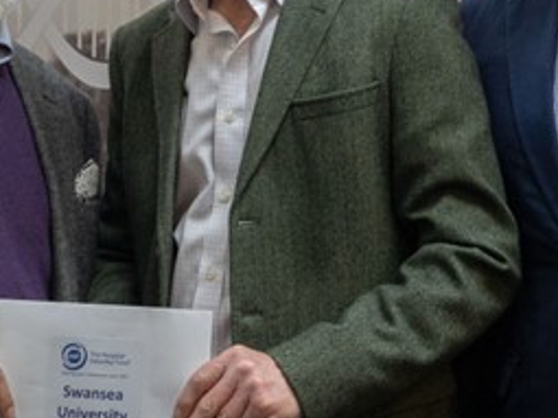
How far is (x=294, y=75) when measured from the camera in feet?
6.54

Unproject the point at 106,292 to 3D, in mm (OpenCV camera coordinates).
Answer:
(-240, 115, 2144)

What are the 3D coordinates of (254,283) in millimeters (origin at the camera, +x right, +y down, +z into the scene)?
(-31, 95, 1981)

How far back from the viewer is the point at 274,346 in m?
1.96

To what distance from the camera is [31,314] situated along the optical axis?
1.88 meters

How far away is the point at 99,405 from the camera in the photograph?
6.22 feet

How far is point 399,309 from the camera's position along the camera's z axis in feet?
6.29

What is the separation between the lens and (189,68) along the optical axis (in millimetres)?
2127

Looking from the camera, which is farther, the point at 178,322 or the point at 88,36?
the point at 88,36

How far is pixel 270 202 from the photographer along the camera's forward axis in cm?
199

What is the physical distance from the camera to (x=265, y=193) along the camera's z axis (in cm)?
199

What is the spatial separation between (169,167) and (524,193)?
18.4 inches

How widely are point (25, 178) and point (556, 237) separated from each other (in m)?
0.71

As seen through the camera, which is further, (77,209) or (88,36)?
(88,36)

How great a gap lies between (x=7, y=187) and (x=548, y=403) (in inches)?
30.2

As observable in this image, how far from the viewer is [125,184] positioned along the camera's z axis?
2210 mm

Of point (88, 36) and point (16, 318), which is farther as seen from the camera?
point (88, 36)

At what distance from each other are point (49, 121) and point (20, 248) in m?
0.19

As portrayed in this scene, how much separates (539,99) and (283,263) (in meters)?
0.40

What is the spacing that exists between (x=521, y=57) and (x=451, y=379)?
44 centimetres

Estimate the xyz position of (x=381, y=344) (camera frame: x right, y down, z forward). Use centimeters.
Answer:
(13, 17, 190)
